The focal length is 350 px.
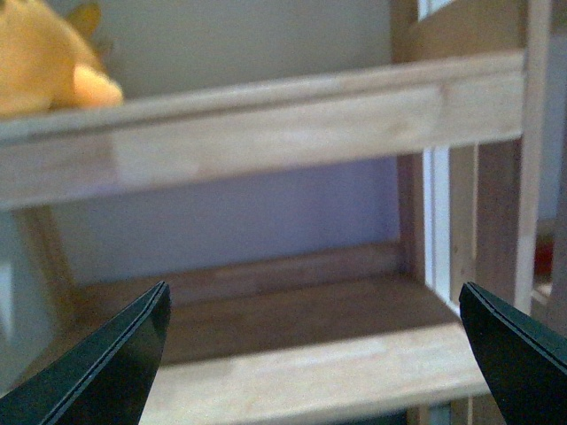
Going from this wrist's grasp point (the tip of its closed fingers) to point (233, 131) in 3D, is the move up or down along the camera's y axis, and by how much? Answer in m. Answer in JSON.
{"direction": "up", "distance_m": 0.093}

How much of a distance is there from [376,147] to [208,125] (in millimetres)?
145

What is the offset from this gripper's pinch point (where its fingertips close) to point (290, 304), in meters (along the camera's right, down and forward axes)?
(0.004, 0.126, 0.496)

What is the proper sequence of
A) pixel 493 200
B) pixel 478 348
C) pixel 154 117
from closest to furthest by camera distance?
pixel 478 348
pixel 154 117
pixel 493 200

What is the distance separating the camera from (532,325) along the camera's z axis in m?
0.079

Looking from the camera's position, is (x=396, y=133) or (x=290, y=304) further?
(x=290, y=304)

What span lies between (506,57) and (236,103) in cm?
23.2

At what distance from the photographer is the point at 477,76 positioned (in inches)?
11.70

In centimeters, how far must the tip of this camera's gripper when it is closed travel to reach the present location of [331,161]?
23.1

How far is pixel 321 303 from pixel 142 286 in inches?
12.54

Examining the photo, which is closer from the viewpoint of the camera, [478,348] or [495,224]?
[478,348]

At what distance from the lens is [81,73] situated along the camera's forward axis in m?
0.391

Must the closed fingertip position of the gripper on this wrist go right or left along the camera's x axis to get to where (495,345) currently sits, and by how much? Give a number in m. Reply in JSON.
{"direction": "right", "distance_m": 0.043}

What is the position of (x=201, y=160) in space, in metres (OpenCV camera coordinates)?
(-0.069, -0.047, 0.297)

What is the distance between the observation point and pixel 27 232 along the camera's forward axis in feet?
1.813

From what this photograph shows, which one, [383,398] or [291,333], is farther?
[291,333]

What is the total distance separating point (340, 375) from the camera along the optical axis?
42.2 centimetres

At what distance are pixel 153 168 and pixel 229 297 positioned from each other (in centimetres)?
39.0

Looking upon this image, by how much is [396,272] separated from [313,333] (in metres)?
0.230

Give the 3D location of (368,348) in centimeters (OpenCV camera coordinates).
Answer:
(11.2, 17.4, 46.4)

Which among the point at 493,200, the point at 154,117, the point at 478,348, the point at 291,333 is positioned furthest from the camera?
the point at 291,333

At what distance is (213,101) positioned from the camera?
0.287 metres

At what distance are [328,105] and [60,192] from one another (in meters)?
0.236

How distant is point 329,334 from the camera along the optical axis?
0.504 meters

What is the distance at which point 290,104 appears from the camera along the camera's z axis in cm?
29.2

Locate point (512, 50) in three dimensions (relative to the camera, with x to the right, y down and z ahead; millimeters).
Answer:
(203, -147, 309)

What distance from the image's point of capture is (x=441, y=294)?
24.57 inches
